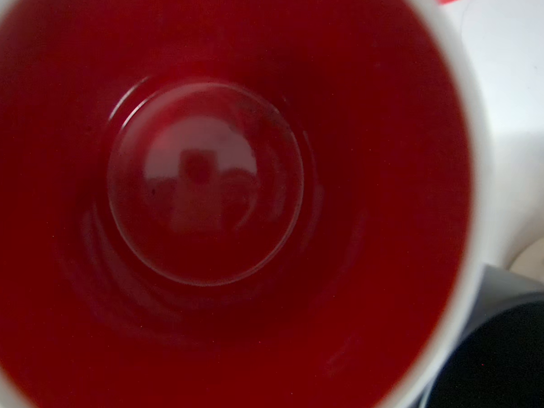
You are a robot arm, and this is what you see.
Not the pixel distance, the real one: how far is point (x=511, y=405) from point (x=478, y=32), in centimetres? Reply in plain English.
Measured in 3D, the distance from point (x=511, y=405) to point (x=478, y=32) is 18.2 centimetres.
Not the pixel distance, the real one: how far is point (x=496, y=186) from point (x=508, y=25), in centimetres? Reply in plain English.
Measured in 3D, the distance from point (x=496, y=186) to point (x=508, y=25) is 8.9 centimetres.
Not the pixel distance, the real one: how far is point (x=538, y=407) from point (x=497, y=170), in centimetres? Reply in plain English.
Measured in 3D, the distance from point (x=538, y=407) to point (x=497, y=170) is 12.2 centimetres.
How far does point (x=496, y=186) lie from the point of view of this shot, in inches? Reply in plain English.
Along the camera's viewing axis, point (x=496, y=186) is 8.4 inches out.
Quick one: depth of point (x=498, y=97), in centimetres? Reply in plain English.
Along the camera's viewing axis, point (x=498, y=97) is 20.7 centimetres out.
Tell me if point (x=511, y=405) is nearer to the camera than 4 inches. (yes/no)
No.
